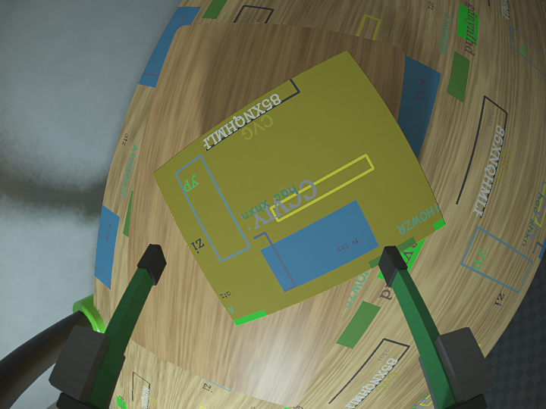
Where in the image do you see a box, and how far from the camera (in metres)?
(299,191), 0.159 metres

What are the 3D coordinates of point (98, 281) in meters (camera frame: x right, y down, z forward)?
(-0.300, 0.133, 0.324)

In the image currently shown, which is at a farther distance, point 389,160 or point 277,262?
point 277,262

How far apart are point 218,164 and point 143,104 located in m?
0.20

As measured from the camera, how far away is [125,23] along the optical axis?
367 mm

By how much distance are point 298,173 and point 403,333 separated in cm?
24.1

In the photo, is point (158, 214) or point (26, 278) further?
point (26, 278)

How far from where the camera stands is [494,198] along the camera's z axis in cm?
19.9

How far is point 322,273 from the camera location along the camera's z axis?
16.0 centimetres

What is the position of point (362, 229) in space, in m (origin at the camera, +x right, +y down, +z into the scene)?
(0.060, 0.017, 0.153)

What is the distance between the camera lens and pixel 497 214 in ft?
0.65

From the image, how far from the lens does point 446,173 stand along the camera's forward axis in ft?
0.69

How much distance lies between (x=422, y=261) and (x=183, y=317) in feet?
1.02

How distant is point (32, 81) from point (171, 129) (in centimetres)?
34.6

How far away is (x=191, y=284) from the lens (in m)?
0.28

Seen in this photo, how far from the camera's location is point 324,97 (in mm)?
149

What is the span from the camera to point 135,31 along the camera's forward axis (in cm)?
40.6

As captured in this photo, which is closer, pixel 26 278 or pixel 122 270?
pixel 122 270
